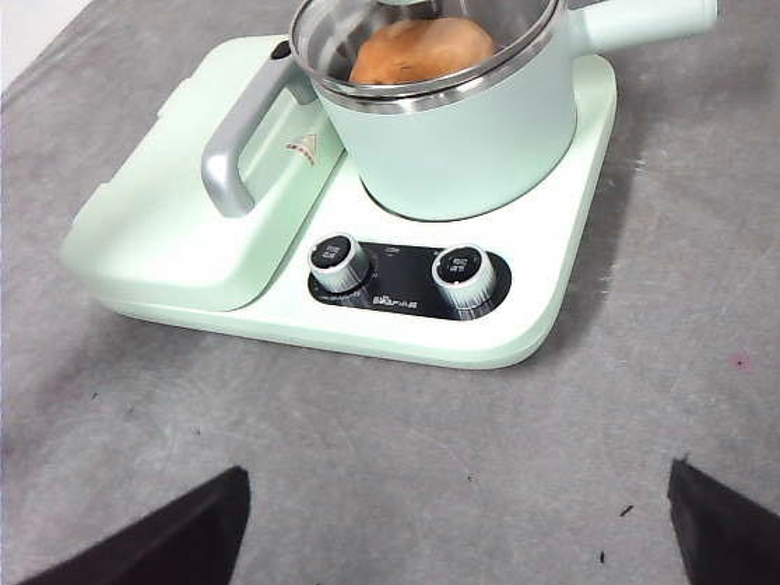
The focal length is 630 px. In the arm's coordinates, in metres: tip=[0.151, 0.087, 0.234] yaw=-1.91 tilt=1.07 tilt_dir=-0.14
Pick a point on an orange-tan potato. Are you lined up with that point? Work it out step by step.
Orange-tan potato: at (420, 48)
Spot straight below the gripper: below the image
Offset right in the image ≈ -0.045 m
Offset up in the image ≈ 0.293 m
Image right, in the arm's axes = (cos(yaw), sin(yaw)) = (cos(-1.91), sin(-1.91)) = (-0.333, -0.943)
Image up, in the arm's axes = (-sin(yaw), cos(yaw)) = (0.943, -0.333)
Move = offset right × image right + offset up × image up = -0.045 × (-0.333, -0.943) + 0.293 × (0.943, -0.333) = (0.291, -0.055) m
Goal = tip + move = (0.151, 0.087) + (0.291, -0.055) = (0.442, 0.032) m
Length of the move = √(0.291² + (-0.055)²) = 0.296 m
Lined up (within 0.02 m)? 0.296 ≥ 0.02, so no
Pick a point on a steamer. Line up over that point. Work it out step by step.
Steamer: at (461, 140)
Spot straight below the gripper: below the image
Offset right in the image ≈ -0.031 m
Offset up in the image ≈ 0.244 m
Image right, in the arm's axes = (cos(yaw), sin(yaw)) = (cos(-1.91), sin(-1.91)) = (-0.333, -0.943)
Image up, in the arm's axes = (-sin(yaw), cos(yaw)) = (0.943, -0.333)
Move = offset right × image right + offset up × image up = -0.031 × (-0.333, -0.943) + 0.244 × (0.943, -0.333) = (0.240, -0.052) m
Goal = tip + move = (0.151, 0.087) + (0.240, -0.052) = (0.391, 0.035) m
Length of the move = √(0.240² + (-0.052)²) = 0.246 m
Lined up before moving (within 0.02 m)? 0.246 ≥ 0.02, so no
